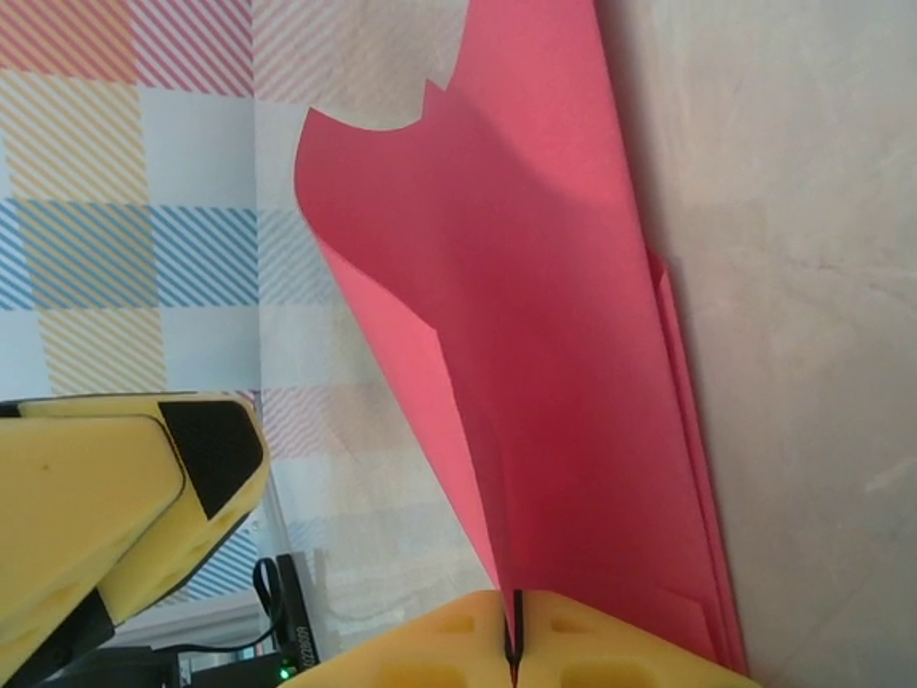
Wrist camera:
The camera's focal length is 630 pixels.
Operator: fingertips to the paper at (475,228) under 3 cm?
Robot: No.
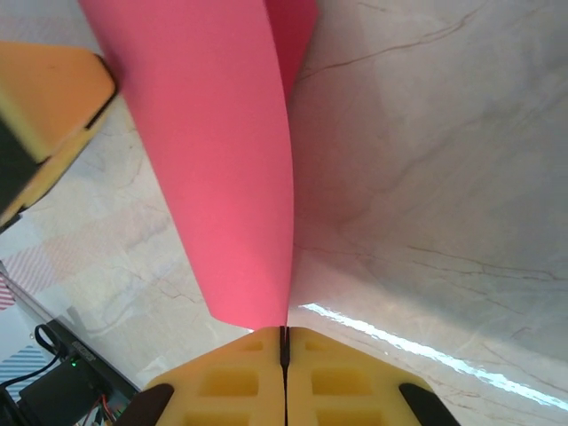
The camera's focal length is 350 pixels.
Operator: fingertips to the pink sheet at (193,62) under 12 cm?
Robot: Yes.
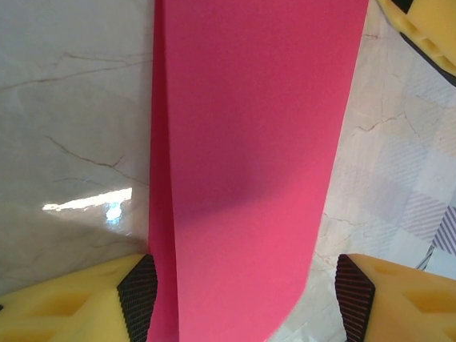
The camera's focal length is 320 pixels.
Operator: fingertips to the pink paper at (264,30) under 3 cm?
Robot: No.
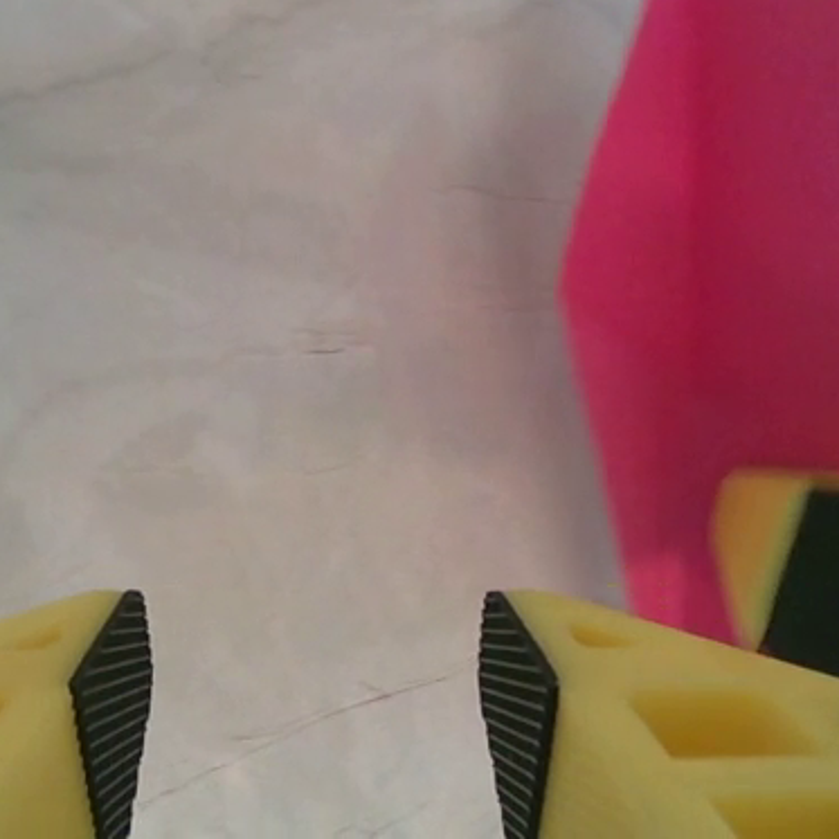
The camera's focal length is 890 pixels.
Operator: fingertips to the pink paper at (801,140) under 7 cm?
Robot: No.
